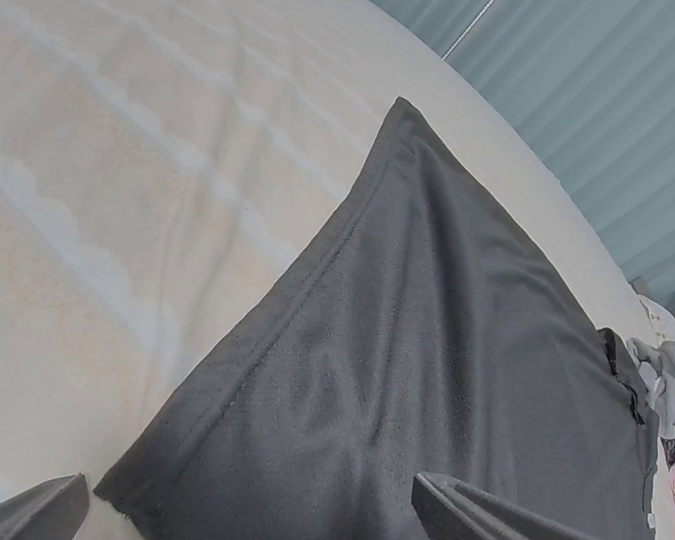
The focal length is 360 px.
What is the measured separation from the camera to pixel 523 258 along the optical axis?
0.371 metres

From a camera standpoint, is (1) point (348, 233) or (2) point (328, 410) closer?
(2) point (328, 410)

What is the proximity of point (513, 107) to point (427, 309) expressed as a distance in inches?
60.72

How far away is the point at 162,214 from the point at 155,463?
9.9cm

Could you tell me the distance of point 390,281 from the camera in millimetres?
198

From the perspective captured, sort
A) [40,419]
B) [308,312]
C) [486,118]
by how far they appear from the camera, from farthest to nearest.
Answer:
[486,118]
[308,312]
[40,419]

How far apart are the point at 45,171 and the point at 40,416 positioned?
0.099 metres

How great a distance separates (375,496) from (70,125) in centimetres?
20.8

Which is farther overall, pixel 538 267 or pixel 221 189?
pixel 538 267

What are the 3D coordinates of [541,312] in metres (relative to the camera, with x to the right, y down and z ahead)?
(0.197, 0.036, 0.328)

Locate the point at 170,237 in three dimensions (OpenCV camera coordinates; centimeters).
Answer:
(-6.7, -1.4, 13.4)

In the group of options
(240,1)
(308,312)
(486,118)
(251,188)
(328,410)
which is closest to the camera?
(328,410)

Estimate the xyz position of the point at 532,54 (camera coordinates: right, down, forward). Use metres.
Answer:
(0.803, -0.846, 1.266)

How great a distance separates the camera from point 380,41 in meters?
0.661

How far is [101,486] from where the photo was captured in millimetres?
73

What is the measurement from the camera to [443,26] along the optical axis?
133.6cm

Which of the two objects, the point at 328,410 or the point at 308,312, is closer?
the point at 328,410

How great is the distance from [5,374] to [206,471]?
7.0cm

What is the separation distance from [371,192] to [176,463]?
0.661 feet

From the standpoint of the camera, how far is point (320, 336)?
14.8 cm

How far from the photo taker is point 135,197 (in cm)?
13.4

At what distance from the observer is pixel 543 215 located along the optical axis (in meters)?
0.608

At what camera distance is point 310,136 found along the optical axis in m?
0.249
